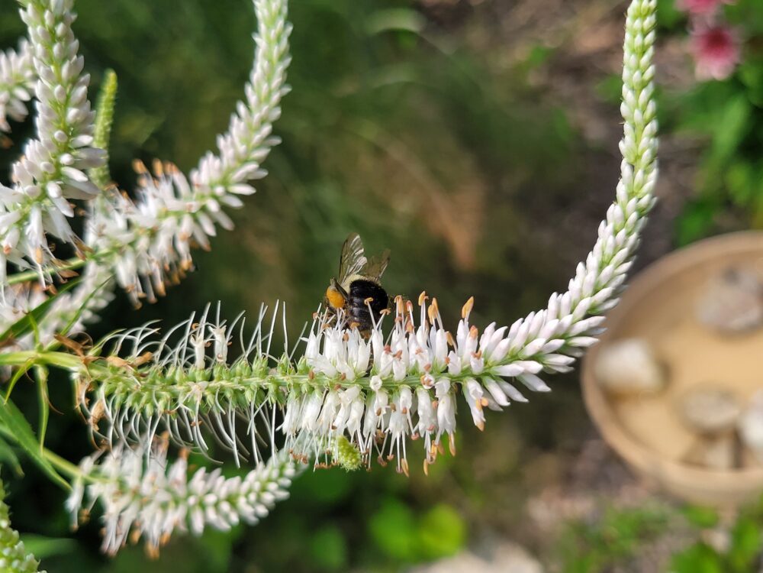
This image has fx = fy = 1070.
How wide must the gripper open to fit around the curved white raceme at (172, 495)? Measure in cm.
2.6
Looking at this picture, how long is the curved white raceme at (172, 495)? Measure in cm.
5.1
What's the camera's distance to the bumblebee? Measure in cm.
25.2
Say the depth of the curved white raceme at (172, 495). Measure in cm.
25.3
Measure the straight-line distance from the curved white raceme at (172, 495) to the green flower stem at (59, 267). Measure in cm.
6.2
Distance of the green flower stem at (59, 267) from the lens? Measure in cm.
22.6
